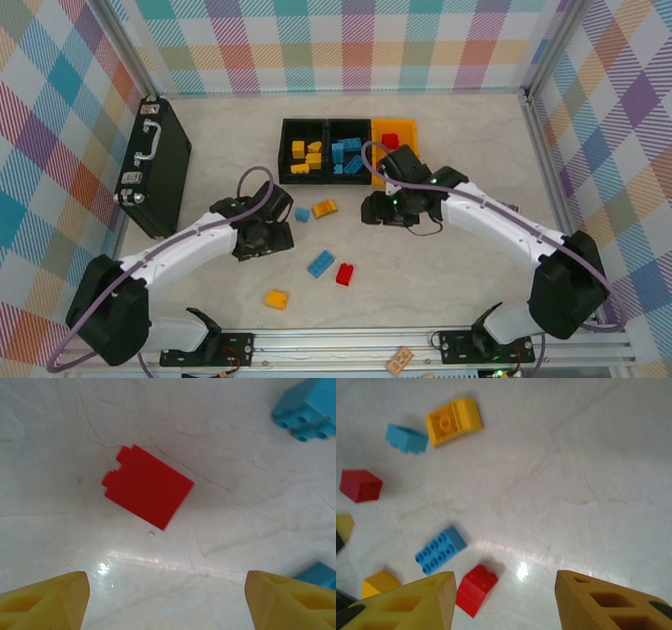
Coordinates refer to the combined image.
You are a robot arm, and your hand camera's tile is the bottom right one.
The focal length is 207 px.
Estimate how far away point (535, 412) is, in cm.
19.4
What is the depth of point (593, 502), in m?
0.187
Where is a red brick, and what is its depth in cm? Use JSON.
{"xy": [475, 589], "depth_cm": 21.7}
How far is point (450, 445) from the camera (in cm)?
23.6
